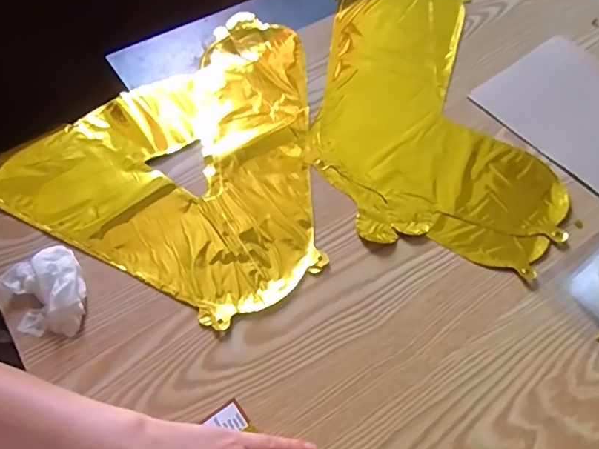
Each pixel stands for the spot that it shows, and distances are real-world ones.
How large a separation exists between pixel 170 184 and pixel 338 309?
0.212 m

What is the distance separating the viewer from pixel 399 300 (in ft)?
1.493

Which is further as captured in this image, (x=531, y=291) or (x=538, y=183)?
(x=538, y=183)

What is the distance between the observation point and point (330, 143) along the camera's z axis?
1.775 ft

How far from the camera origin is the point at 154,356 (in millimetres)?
405

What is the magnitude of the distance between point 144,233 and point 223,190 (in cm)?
8.9

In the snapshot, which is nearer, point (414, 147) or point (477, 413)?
point (477, 413)

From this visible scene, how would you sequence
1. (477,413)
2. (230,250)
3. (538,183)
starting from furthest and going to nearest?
(538,183), (230,250), (477,413)

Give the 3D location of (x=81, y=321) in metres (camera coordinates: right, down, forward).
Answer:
(-0.186, 0.083, 0.410)

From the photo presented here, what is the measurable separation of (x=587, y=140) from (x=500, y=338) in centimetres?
27.6

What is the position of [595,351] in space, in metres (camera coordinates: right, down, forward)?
(0.251, 0.109, 0.448)

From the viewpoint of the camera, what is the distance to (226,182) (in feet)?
1.647

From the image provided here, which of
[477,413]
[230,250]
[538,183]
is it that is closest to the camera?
[477,413]

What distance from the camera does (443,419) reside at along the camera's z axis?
40.3 cm

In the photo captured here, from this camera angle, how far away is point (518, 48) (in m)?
0.654

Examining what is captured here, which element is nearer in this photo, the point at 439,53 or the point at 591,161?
the point at 591,161

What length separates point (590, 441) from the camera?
0.406m

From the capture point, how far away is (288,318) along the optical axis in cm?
43.3

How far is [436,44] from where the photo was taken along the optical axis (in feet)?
2.101

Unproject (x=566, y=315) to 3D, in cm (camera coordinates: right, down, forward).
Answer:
(23.4, 8.1, 46.4)

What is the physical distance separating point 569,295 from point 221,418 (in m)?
0.328

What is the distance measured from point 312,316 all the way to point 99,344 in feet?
0.599

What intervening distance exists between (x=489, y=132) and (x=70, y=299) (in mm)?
467
